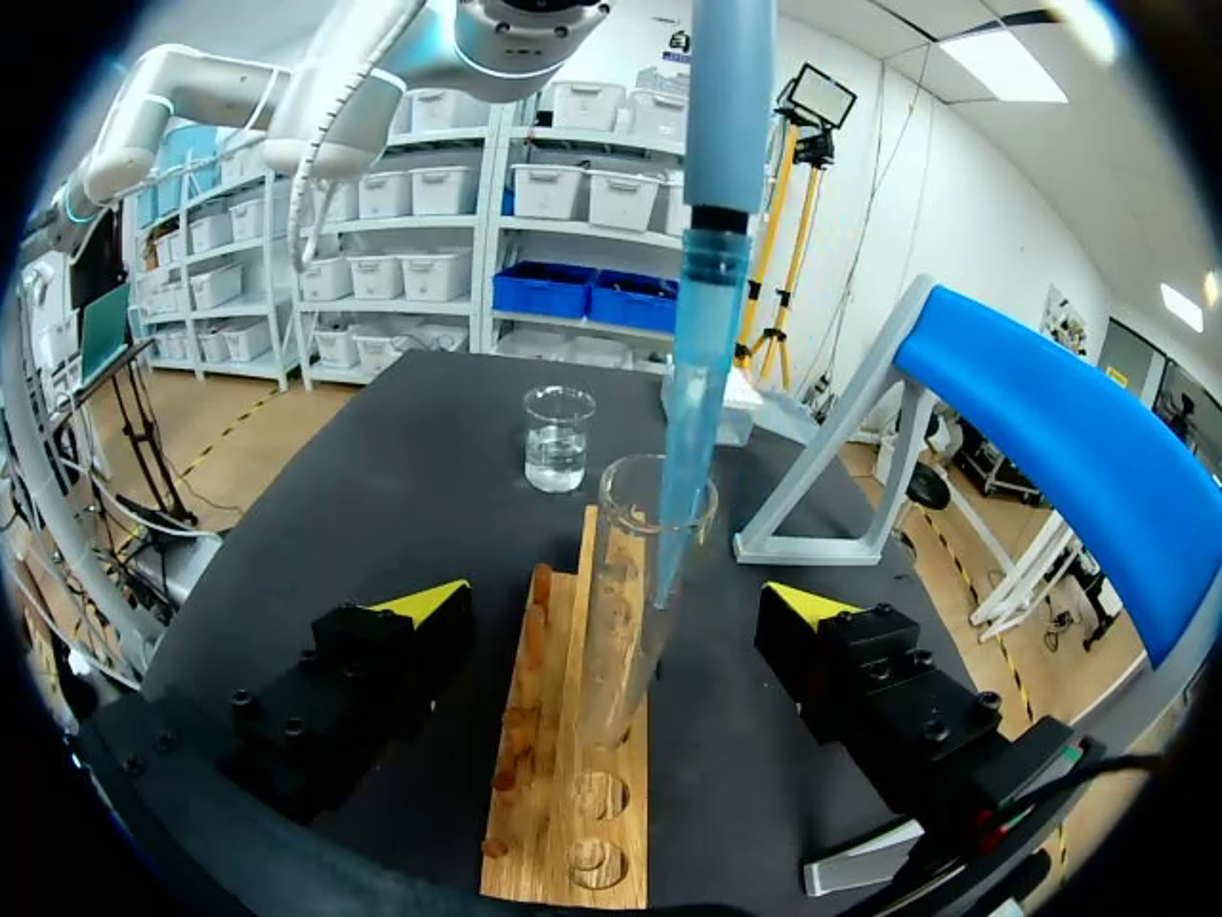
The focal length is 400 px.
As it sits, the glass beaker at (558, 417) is 83 mm tall.
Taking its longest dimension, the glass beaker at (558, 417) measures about 100 mm.
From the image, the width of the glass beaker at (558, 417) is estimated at 53 mm.
